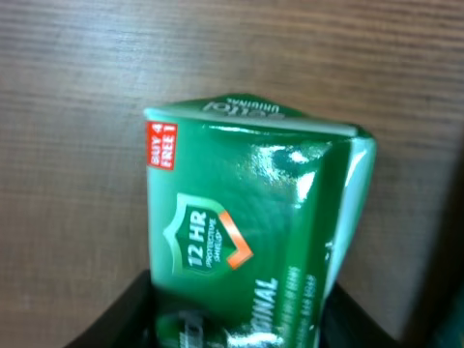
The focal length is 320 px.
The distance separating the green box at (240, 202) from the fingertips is 4.0 centimeters.
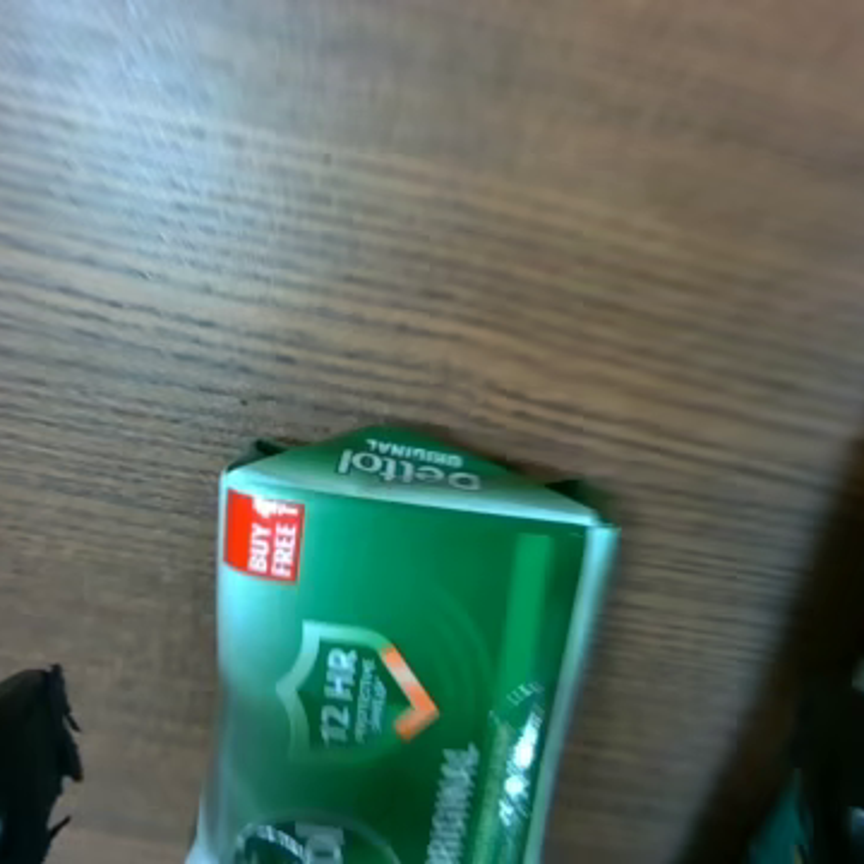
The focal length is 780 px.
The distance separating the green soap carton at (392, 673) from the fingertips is 1.5 centimeters.
